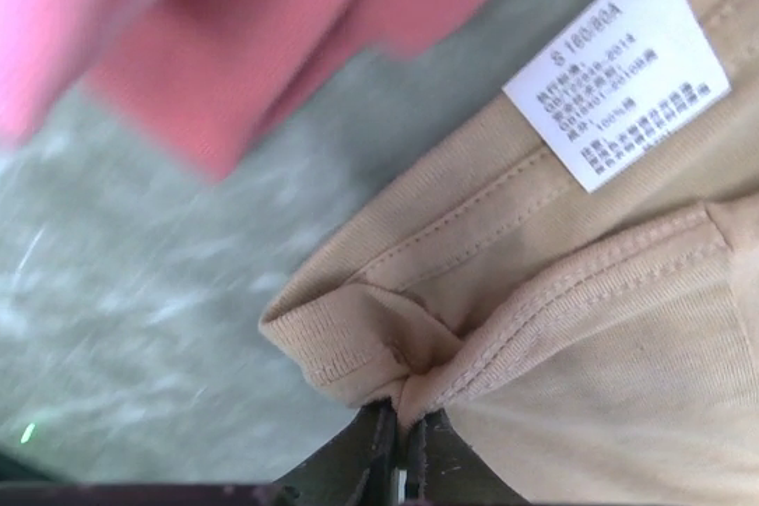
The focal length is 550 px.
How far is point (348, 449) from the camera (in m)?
0.096
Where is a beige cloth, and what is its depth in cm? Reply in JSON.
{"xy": [660, 337], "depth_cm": 13.3}
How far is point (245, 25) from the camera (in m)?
0.074
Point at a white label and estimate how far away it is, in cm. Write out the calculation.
Position in the image: (632, 71)
Edges: (576, 19), (665, 136)
Span in the image = √((665 - 576)² + (136 - 19)²) = 147 px
Real span ≈ 2.9 cm
Depth = focal length × real span / span in the image = 550 × 2.9 / 147 = 10.9 cm
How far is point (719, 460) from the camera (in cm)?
15.9
